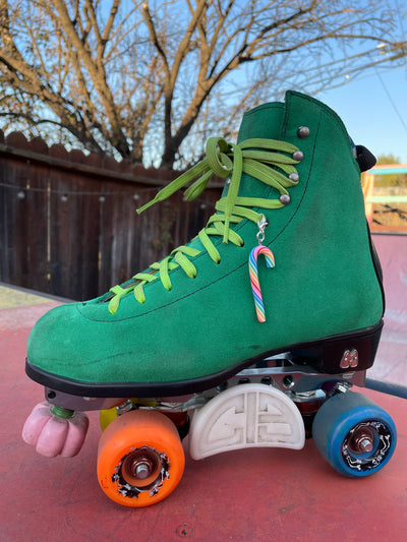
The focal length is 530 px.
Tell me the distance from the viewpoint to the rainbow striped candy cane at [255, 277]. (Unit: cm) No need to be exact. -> 37 centimeters
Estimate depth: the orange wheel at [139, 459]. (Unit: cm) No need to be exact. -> 35 centimeters
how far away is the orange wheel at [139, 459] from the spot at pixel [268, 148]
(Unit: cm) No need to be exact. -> 24 centimeters
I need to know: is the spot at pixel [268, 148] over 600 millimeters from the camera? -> no
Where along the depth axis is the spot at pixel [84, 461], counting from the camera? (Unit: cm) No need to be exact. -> 41 centimeters
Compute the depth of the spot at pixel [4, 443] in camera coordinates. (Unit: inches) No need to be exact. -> 17 inches
